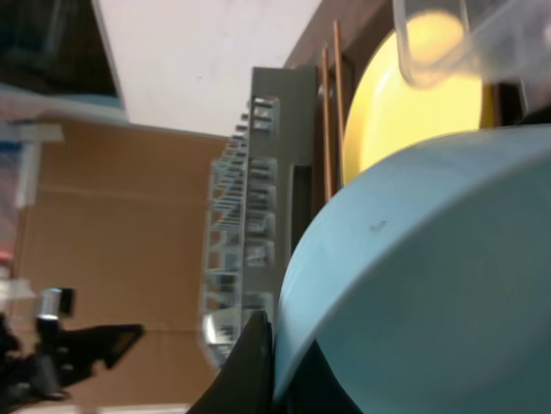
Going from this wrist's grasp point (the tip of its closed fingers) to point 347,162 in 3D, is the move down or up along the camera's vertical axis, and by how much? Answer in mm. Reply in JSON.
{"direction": "up", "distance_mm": 81}

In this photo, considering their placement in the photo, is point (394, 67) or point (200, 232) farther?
point (200, 232)

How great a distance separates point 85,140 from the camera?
108.6 centimetres

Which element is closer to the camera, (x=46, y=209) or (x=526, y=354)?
(x=526, y=354)

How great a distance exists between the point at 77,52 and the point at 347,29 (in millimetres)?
816

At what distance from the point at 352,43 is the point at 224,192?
0.607 metres

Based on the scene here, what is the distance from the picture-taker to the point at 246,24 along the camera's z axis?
0.654 meters

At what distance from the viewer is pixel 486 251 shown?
0.120 metres

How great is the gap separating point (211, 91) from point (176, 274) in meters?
0.534

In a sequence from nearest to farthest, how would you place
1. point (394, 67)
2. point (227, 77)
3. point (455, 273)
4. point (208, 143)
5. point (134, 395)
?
point (455, 273)
point (394, 67)
point (227, 77)
point (134, 395)
point (208, 143)

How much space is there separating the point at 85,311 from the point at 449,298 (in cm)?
109.9

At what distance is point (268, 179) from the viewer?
533 millimetres

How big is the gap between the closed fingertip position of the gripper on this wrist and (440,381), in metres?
0.077

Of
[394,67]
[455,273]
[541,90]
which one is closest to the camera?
[455,273]

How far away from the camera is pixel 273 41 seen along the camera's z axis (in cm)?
69.5

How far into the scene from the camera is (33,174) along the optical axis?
1036mm

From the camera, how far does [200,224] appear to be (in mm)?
1134

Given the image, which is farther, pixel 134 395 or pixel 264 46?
pixel 134 395

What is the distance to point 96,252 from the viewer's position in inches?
41.28

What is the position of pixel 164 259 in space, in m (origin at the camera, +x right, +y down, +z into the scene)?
(-0.326, 0.153, 1.093)

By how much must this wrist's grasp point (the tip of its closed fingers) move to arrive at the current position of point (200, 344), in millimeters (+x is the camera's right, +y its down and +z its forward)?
(-218, 366, 990)

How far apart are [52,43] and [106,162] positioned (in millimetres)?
335

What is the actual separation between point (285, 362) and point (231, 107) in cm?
96.6

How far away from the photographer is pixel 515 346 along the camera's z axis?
0.130 meters

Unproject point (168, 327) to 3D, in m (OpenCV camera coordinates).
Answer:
(-0.309, 0.345, 1.069)

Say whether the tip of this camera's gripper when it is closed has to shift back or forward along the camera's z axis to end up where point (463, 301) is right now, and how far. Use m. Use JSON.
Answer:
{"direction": "forward", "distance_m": 0.030}

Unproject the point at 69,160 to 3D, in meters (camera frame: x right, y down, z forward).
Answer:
(-0.596, -0.135, 1.066)
